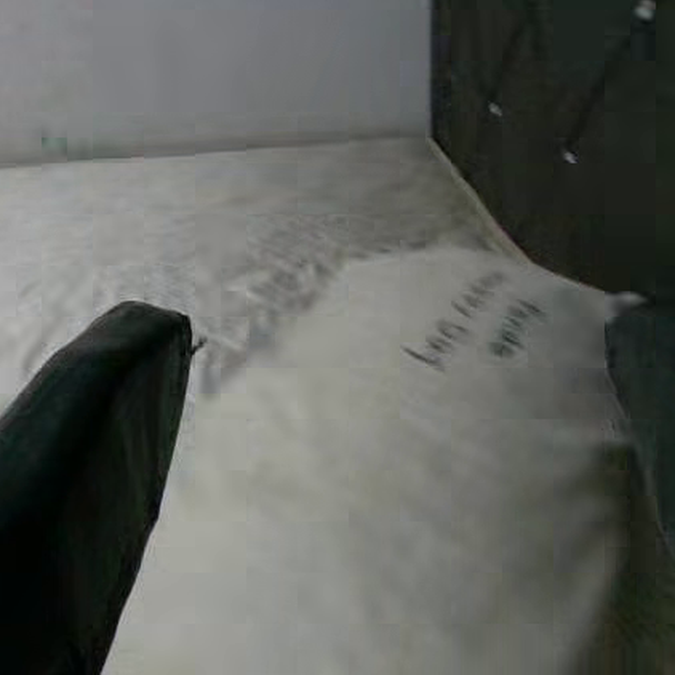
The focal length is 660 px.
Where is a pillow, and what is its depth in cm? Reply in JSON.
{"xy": [397, 498], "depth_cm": 35.2}
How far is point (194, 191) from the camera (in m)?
1.19
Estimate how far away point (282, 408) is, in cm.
42.4
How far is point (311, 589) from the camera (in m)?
0.31
